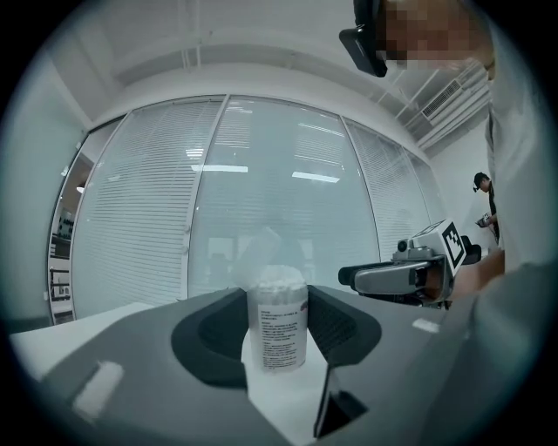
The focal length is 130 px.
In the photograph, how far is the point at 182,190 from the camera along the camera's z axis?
57.4 cm

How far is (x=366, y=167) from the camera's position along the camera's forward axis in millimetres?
899

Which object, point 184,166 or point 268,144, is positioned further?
point 268,144

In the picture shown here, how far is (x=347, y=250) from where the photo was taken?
67.6cm

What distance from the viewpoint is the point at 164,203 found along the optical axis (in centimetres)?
53.7

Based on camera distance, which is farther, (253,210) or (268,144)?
(268,144)

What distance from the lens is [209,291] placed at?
0.496 m

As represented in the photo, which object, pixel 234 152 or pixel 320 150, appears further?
pixel 320 150

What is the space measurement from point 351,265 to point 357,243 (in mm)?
136

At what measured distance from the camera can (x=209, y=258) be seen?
53.2cm

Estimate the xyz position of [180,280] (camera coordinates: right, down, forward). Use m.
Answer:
(-0.428, 0.252, 0.468)

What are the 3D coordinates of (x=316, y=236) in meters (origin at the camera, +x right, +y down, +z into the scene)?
(0.188, 0.072, 0.658)

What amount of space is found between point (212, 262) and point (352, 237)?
74.6 centimetres

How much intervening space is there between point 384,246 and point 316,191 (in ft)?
1.998

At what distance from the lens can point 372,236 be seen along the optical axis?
2.423 ft

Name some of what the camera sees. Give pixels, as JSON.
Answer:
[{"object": "cotton swab container", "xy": [277, 324]}]

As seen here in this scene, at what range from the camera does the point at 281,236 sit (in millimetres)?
622

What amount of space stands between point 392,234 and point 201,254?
3.976ft
